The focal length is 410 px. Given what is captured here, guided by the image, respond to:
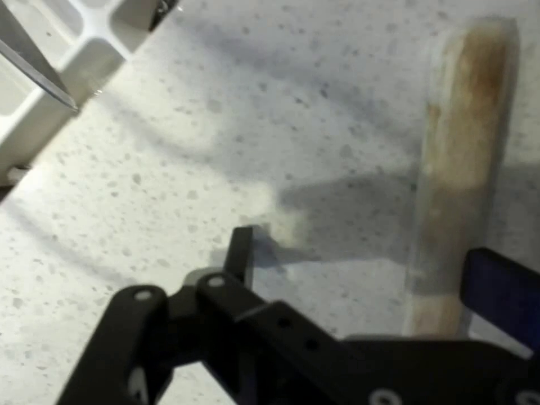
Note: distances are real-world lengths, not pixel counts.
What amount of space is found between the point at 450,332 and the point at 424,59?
0.103 m

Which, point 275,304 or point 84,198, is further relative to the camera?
point 84,198

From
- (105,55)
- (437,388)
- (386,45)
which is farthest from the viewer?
(105,55)

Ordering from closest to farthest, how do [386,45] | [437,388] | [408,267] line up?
[437,388] < [386,45] < [408,267]

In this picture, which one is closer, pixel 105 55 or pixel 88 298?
pixel 88 298

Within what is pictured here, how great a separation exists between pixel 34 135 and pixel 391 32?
257mm

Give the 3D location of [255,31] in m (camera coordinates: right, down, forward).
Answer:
(-0.005, -0.059, 0.143)

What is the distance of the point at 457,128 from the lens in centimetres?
13.8

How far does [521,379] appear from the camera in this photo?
0.238 ft

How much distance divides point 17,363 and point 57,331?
0.089 feet

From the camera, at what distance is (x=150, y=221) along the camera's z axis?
0.165m

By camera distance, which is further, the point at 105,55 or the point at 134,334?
the point at 105,55

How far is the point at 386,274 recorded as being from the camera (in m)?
0.166

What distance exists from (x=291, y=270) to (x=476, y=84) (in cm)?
9.5

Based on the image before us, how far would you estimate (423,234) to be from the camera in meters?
0.153

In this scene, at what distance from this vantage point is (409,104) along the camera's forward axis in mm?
147

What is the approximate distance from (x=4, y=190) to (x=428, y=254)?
0.280m

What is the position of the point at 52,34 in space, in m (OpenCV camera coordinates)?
(-0.147, -0.114, 0.283)

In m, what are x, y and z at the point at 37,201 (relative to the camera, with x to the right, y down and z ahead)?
(-0.091, 0.000, 0.165)

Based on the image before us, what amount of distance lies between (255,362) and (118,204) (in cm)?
9.6

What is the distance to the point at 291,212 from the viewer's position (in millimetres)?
161

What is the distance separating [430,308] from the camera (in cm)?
15.9

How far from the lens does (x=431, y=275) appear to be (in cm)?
15.6
